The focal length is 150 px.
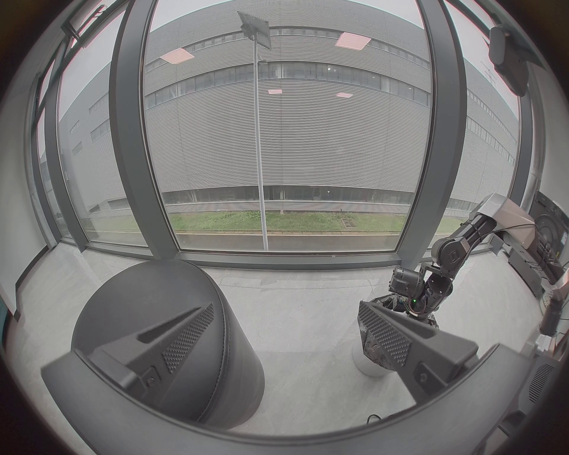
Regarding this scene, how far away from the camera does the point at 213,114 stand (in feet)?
1.686

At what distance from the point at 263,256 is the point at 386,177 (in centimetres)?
76.1

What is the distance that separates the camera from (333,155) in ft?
1.960

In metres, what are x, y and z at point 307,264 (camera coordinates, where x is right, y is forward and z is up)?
(0.122, 0.805, -0.190)

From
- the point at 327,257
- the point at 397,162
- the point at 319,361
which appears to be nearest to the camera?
the point at 319,361

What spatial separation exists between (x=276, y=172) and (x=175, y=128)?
52.9 centimetres

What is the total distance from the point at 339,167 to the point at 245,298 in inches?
28.75

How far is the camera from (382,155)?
0.579 metres

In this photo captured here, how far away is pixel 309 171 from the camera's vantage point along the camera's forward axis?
639 millimetres

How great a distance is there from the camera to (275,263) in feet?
2.676

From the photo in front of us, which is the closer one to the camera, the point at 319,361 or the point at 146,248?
the point at 319,361

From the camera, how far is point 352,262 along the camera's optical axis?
803 mm

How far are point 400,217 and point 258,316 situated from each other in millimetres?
880

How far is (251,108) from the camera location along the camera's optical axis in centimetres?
50.9

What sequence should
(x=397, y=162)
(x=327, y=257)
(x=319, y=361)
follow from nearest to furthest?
(x=319, y=361), (x=397, y=162), (x=327, y=257)

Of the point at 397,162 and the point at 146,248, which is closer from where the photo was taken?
the point at 397,162

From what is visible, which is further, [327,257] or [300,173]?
[327,257]

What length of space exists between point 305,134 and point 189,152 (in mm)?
526

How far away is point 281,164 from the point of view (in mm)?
627

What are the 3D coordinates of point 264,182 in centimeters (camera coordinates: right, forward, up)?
(-9.3, 66.8, 20.9)

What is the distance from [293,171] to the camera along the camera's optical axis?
2.104 feet

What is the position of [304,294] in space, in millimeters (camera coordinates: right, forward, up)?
(91, 691, -310)

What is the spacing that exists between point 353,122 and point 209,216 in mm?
813
